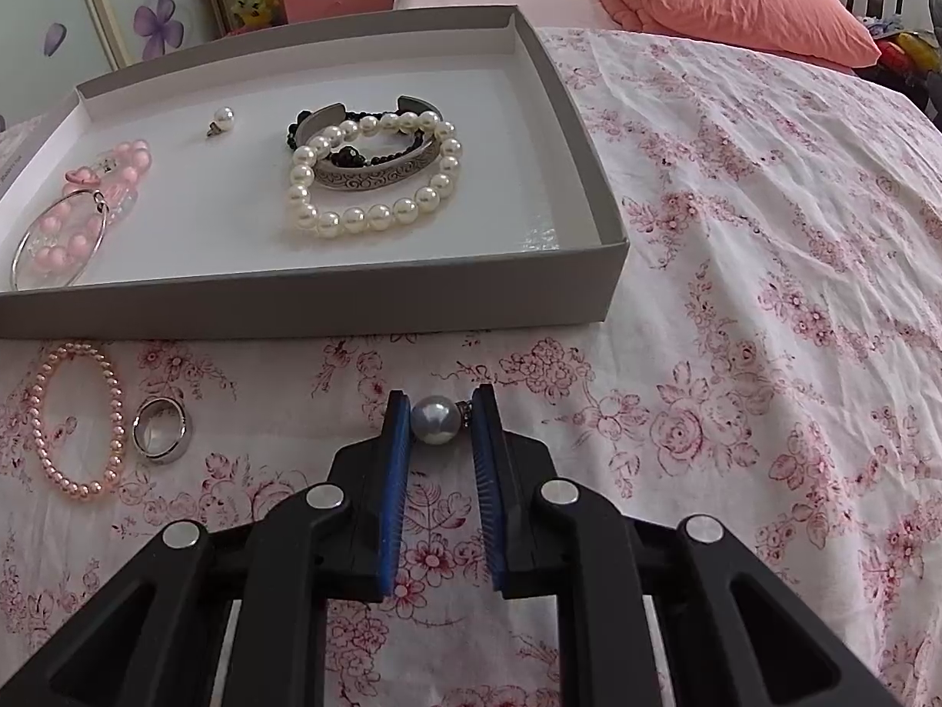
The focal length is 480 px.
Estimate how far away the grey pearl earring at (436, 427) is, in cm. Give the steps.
Actual span: about 1.3 cm
Edges: (436, 395), (436, 445)
Apparent span = 445 - 395 = 50 px
Distance = focal length * actual span / apparent span = 480 * 1.3 / 50 = 12.5 cm
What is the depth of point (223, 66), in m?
0.265
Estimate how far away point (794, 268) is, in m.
0.152
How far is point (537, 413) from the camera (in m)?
0.128
